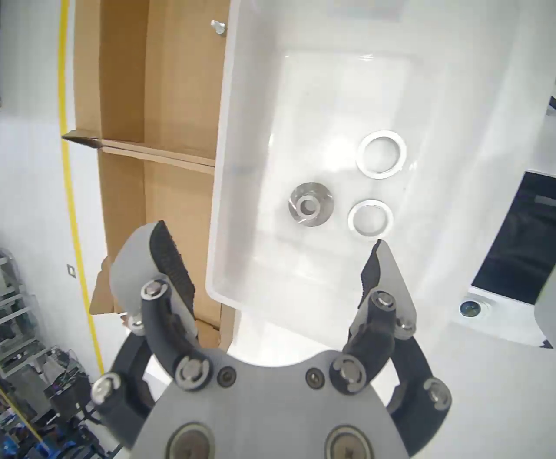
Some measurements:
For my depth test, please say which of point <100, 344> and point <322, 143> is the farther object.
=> point <100, 344>
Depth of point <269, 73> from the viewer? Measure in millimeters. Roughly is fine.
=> 226 mm
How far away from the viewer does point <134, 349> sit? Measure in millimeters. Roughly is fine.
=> 76 mm
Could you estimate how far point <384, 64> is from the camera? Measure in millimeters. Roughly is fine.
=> 203 mm
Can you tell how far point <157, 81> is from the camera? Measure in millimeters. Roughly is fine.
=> 295 mm
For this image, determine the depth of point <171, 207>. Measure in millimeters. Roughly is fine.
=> 350 mm
